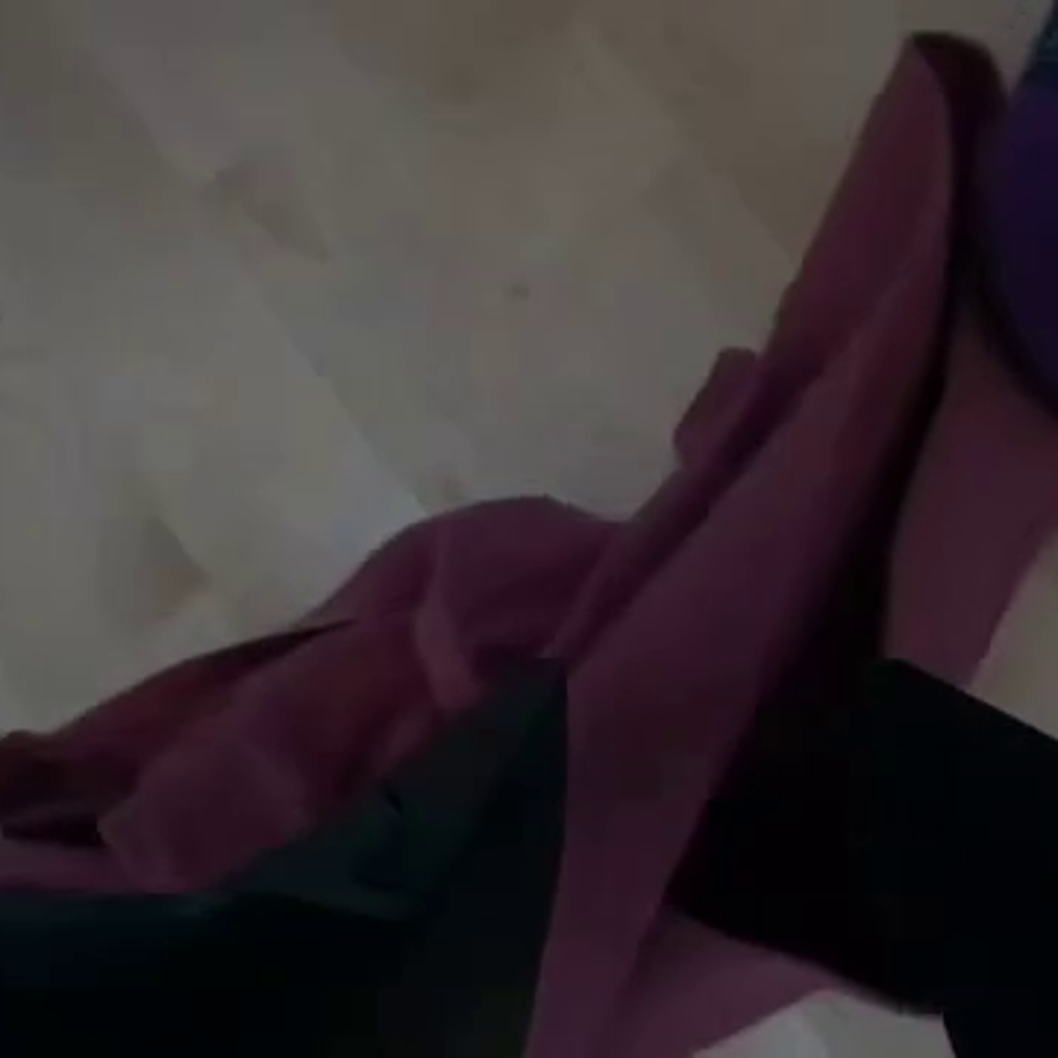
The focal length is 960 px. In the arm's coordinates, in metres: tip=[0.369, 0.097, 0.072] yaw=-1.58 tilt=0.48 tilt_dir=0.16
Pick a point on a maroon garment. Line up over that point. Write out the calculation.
Maroon garment: pixel (827, 548)
Spot straight below the gripper: (712, 690)
Gap right in the picture: about 0.015 m
Gap up in the picture: about 0.018 m
Picture right, in the arm's axes = (cos(yaw), sin(yaw)) = (cos(-1.58), sin(-1.58)) = (-0.009, -1.000)
Picture up, in the arm's axes = (-sin(yaw), cos(yaw)) = (1.000, -0.009)
Move = gap right * picture right + gap up * picture up = 0.015 * (-0.009, -1.000) + 0.018 * (1.000, -0.009) = (0.018, -0.015) m
Target = tip + move = (0.369, 0.097) + (0.018, -0.015) = (0.387, 0.082) m
Distance to move = sqrt(0.018^2 + (-0.015)^2) = 0.023 m
Lined up before moving (within 0.02 m)? 0.023 >= 0.02, so no
